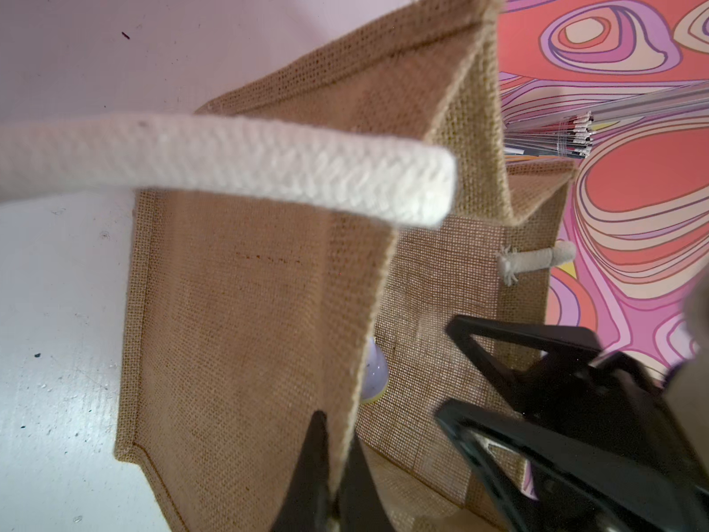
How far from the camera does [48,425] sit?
0.18 m

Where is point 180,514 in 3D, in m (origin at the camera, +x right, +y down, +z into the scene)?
(-0.099, 0.131, 0.161)

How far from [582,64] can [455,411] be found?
76.8 centimetres

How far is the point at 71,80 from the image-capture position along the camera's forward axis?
17.6 centimetres

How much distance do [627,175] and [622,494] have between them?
2.715ft

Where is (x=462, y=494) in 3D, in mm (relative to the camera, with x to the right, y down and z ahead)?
(73, 148, 216)

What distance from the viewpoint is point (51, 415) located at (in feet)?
0.61

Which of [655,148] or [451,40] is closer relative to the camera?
[451,40]

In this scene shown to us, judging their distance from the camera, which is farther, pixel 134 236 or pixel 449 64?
pixel 134 236

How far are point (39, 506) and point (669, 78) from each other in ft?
3.49

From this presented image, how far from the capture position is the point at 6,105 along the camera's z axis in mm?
156

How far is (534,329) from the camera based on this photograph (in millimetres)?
187

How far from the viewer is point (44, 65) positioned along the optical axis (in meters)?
0.17

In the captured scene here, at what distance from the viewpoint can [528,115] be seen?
77.7 cm

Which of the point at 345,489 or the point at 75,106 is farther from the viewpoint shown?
the point at 75,106

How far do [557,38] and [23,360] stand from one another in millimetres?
846

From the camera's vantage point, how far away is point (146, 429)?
7.94 inches
